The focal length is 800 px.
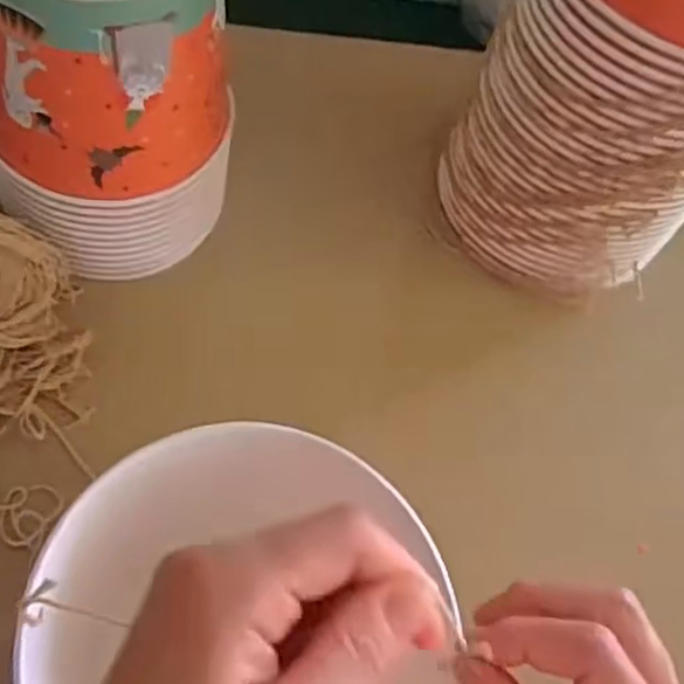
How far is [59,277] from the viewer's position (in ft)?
1.567

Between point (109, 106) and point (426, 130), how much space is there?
0.298 metres

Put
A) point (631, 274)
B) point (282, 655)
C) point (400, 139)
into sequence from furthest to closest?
point (400, 139) → point (631, 274) → point (282, 655)

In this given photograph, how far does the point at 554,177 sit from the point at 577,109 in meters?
0.051

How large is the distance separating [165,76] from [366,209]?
0.912ft

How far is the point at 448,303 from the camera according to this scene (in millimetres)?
650

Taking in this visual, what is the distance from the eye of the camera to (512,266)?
22.42 inches

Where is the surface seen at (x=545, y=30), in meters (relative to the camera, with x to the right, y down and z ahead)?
(0.112, -0.174, 0.449)

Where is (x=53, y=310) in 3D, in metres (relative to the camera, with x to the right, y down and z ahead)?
(-0.176, -0.019, 0.468)

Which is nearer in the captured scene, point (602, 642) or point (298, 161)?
point (602, 642)

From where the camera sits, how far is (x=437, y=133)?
62.5 cm

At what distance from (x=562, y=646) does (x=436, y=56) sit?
0.458 m

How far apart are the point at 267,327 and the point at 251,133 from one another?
0.159 meters

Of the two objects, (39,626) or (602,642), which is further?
(39,626)

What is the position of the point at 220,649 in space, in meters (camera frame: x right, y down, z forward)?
(-0.029, 0.071, 0.192)

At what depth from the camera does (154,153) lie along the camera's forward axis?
42.9 cm

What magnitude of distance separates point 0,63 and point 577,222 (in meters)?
0.356

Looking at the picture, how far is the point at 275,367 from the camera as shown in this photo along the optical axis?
664 mm

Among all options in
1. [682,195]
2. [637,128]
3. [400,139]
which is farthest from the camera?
[400,139]

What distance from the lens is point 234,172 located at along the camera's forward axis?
62.7 cm

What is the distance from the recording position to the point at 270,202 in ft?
2.096

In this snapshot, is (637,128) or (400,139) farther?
(400,139)

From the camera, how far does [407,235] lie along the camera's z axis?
647 millimetres
